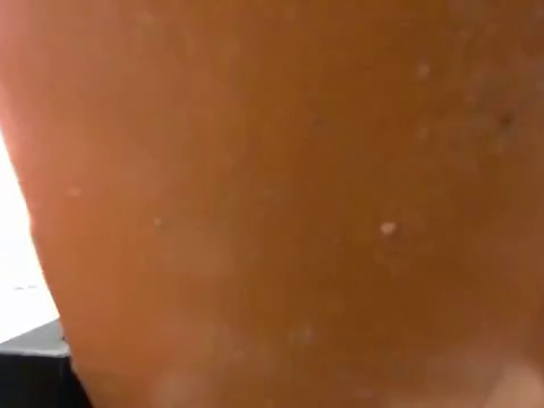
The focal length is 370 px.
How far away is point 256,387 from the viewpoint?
5.9 centimetres

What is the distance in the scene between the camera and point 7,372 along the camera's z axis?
0.049 meters

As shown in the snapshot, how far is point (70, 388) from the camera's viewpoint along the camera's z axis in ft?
0.188

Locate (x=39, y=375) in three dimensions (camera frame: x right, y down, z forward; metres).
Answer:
(-0.032, 0.024, 0.052)

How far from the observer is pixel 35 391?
2.01 inches

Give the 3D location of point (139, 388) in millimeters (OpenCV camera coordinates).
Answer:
(-21, 30, 61)

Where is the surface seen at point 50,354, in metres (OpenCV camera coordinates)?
(-0.033, 0.022, 0.056)

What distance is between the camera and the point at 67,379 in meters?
0.056

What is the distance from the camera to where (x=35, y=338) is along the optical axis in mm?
63

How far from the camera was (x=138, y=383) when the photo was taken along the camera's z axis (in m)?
0.061

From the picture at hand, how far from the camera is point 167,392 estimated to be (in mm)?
61

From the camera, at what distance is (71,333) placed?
6.1 cm
